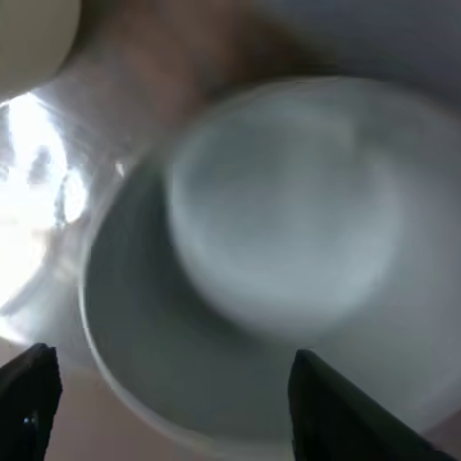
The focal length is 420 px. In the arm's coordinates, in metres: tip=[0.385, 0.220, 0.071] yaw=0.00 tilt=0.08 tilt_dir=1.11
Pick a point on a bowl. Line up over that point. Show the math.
Bowl: at (301, 256)
Spot straight below the gripper: (163, 250)
Error right in the picture ≈ 0.058 m
Error up in the picture ≈ -0.006 m
Picture right, in the arm's axes = (cos(yaw), sin(yaw)) = (cos(0.00), sin(0.00)) = (1.000, 0.000)
Picture up, in the arm's axes = (-sin(yaw), cos(yaw)) = (0.000, 1.000)
Move = error right · picture right + error up · picture up = 0.058 · (1.000, 0.000) + (-0.006) · (0.000, 1.000) = (0.058, -0.006) m
New position = tip + move = (0.385, 0.220) + (0.058, -0.006) = (0.443, 0.214) m
Distance to move = √(0.058² + (-0.006)²) = 0.058 m
Lined up already (within 0.02 m)? 0.058 ≥ 0.02, so no
